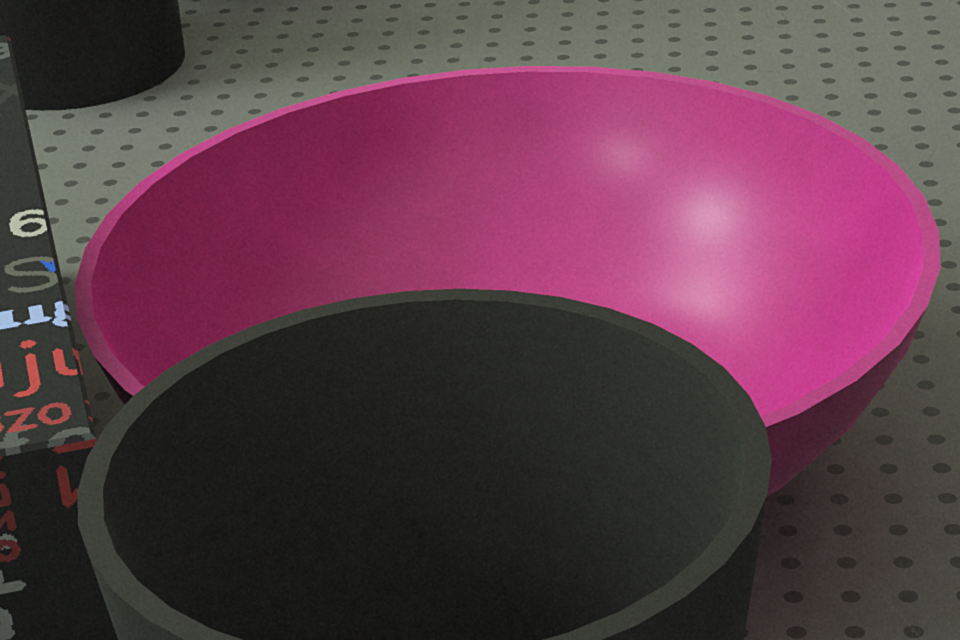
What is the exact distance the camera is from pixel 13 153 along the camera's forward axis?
431 millimetres

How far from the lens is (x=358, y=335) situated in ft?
0.981

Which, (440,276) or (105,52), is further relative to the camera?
(105,52)

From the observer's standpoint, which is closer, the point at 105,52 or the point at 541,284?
the point at 541,284

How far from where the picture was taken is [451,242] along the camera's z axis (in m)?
0.480

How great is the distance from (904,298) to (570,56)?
217 millimetres

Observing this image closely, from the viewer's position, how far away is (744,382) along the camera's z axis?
0.442 m

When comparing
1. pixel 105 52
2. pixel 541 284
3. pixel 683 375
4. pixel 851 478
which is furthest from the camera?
pixel 105 52

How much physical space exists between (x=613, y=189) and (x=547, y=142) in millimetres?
18

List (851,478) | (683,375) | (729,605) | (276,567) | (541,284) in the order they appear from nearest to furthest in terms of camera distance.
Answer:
(729,605) < (683,375) < (276,567) < (851,478) < (541,284)

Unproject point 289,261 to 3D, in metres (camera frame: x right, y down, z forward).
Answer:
(-0.040, -0.012, 0.467)

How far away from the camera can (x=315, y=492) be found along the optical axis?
0.998 feet

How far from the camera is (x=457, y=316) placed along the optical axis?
0.299 metres

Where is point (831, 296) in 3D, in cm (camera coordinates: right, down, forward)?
(6.9, -0.5, 43.7)

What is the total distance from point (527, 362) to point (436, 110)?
19.0cm

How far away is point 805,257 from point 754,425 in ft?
0.609

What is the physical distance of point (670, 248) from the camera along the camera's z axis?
0.471 metres

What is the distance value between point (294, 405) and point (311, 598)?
0.095ft

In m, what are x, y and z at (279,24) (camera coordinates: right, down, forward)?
(-0.057, -0.084, 0.636)

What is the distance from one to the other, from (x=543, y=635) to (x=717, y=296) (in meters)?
0.159

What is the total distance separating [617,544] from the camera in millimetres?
302

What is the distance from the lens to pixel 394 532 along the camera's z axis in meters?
0.311
